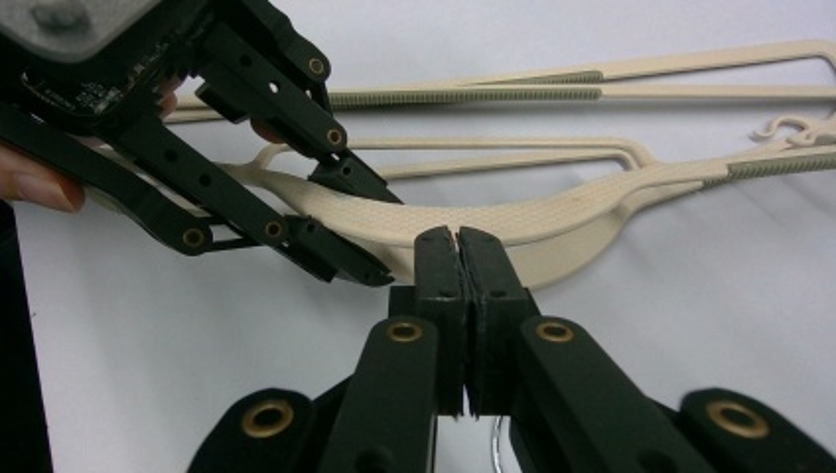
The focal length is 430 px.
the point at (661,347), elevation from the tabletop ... 0 millimeters
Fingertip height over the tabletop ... 66 millimeters
